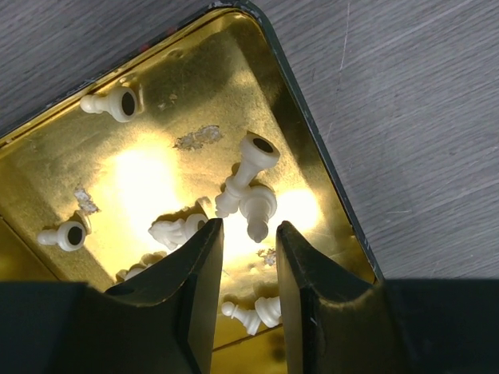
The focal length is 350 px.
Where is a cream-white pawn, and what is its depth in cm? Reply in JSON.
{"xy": [259, 152], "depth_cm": 15.1}
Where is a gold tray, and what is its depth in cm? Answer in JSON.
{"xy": [210, 78], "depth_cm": 15.7}
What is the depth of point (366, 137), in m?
0.171
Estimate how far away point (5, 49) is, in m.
0.157
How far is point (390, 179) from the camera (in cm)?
18.0
